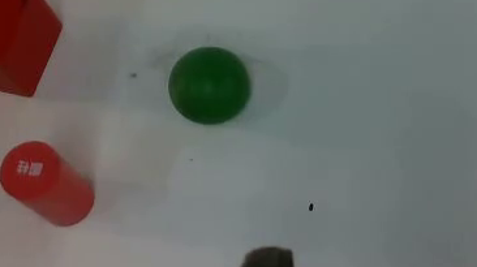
distance from the ball at (211, 85) to the cylinder at (46, 182) is roughly 10 centimeters
A gripper closing on the ball needs an opening of about 4 centimeters.
